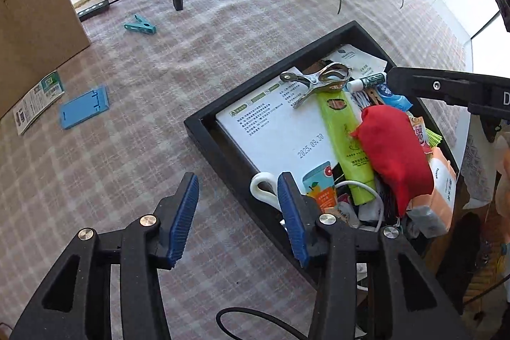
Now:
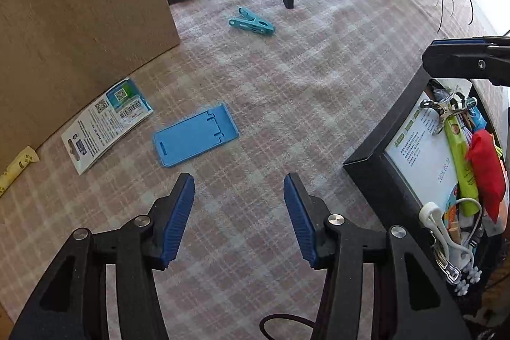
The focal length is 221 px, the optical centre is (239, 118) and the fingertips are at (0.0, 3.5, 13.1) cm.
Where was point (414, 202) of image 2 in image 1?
[247, 172]
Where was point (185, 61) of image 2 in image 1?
[90, 57]
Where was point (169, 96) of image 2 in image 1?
[75, 82]
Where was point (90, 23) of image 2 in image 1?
[30, 34]
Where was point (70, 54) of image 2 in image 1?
[19, 53]
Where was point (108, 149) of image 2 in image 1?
[36, 117]
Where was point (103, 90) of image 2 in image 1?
[40, 79]
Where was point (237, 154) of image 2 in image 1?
[106, 121]
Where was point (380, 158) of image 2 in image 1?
[201, 123]
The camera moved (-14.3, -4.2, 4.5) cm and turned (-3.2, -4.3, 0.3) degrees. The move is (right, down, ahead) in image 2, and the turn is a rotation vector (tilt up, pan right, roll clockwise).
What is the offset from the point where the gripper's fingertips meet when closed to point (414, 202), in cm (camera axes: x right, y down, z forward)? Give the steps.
Match in image 1: (247, 172)
Lens distortion: too large to triangulate
Estimated depth ≈ 14.7 cm
Right of the camera ≈ 16.4 cm
Down from the camera ≈ 7.9 cm
Offset = (right, down, depth) - fingertips = (16.4, 7.9, 14.7) - (0.0, 3.5, 13.1) = (16.4, 4.4, 1.6) cm
Would the fingertips close on that exact spot? no
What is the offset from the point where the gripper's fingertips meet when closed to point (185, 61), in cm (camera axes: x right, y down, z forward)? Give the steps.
Match in image 1: (90, 57)
Lens distortion: too large to triangulate
Estimated depth ≈ 22.5 cm
Right of the camera ≈ -5.8 cm
Down from the camera ≈ -6.1 cm
Offset = (right, down, depth) - fingertips = (-5.8, -6.1, 22.5) - (0.0, 3.5, 13.1) = (-5.8, -9.6, 9.4) cm
Would the fingertips close on that exact spot? no
